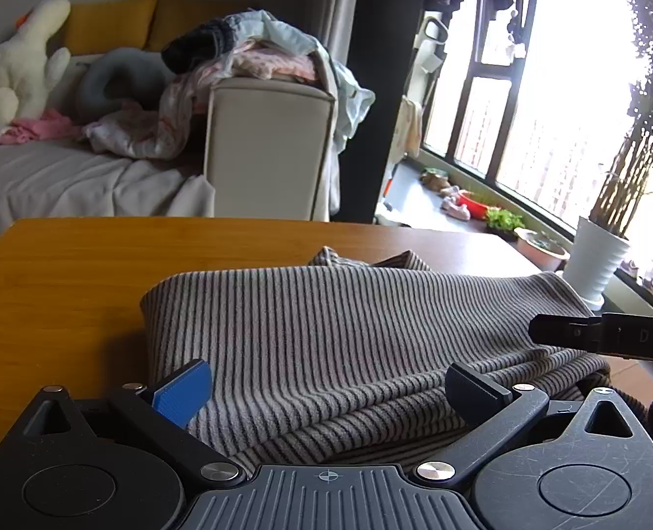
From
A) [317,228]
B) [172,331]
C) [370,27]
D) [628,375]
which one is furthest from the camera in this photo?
[370,27]

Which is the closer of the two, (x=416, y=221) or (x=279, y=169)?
(x=279, y=169)

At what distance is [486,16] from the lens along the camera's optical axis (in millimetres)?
2327

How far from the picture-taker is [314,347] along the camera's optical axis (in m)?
0.158

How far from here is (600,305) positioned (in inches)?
57.45

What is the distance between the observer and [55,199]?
1.951 ft

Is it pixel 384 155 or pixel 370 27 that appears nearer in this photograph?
pixel 370 27

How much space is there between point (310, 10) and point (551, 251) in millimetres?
1832

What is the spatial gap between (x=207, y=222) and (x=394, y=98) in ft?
3.577

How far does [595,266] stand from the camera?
4.568ft

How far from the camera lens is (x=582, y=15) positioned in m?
1.590

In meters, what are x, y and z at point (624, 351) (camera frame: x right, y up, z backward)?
(0.152, -0.043, -0.138)

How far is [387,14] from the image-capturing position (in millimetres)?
1030

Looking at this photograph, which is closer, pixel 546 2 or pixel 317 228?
pixel 317 228

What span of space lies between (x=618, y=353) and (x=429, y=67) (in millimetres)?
1730

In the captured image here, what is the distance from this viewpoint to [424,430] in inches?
5.37

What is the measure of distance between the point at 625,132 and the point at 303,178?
168.4cm

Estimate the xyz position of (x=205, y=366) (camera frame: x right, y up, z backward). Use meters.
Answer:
(-0.045, -0.038, -0.128)

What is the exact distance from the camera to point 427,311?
0.618 feet

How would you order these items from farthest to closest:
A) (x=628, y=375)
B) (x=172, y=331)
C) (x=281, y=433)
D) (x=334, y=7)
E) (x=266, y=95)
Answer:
(x=334, y=7) → (x=266, y=95) → (x=628, y=375) → (x=172, y=331) → (x=281, y=433)

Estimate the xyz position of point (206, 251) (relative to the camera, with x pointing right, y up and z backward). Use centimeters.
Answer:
(-10.0, 1.2, -29.5)

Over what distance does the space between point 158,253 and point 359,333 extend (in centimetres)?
19.0

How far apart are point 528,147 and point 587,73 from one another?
2.574 ft
